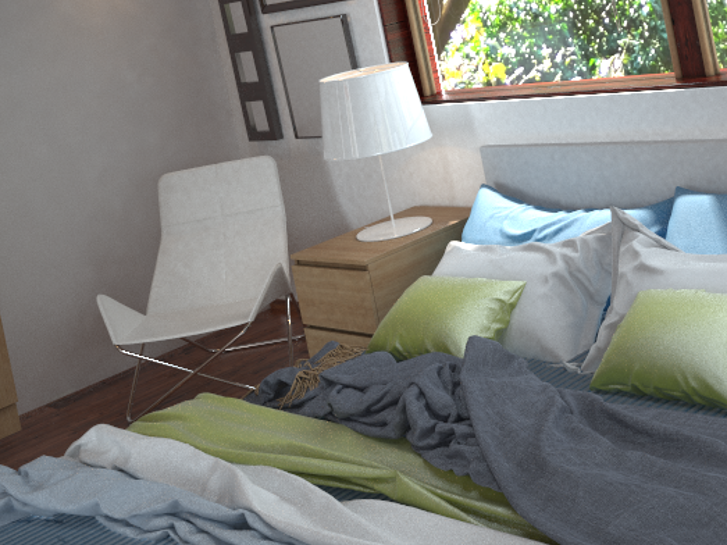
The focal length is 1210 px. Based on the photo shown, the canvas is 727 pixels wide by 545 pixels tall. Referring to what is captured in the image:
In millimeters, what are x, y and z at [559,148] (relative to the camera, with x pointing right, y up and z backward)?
(664, 409, -4134)

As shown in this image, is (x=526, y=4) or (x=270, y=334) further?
(x=270, y=334)

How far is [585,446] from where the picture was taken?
101 inches

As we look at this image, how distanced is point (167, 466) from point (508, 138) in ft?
5.70

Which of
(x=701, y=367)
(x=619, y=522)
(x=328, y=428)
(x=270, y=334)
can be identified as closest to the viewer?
(x=619, y=522)

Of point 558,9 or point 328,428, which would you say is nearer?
point 328,428

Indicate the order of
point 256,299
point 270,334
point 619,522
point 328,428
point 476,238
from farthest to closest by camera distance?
1. point 270,334
2. point 256,299
3. point 476,238
4. point 328,428
5. point 619,522

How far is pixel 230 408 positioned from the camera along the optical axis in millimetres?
3522

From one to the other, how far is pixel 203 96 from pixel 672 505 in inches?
149

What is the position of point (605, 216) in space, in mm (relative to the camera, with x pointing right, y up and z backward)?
(756, 165, -3833)

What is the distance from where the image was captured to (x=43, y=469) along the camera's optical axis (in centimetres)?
335

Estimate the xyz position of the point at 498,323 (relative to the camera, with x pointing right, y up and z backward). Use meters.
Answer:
(0.39, -0.14, -3.58)

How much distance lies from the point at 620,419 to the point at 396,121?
73.1 inches

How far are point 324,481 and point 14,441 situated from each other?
2.30m

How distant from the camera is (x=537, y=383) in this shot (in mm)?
2992

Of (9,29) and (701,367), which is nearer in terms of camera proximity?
(701,367)

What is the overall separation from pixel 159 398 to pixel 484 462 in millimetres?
2557

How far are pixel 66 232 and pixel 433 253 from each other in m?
1.73

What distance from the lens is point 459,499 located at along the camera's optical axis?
268cm

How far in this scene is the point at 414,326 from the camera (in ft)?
12.1

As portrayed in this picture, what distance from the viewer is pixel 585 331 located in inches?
139

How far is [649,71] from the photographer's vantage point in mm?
3942

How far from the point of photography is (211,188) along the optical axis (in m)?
5.10
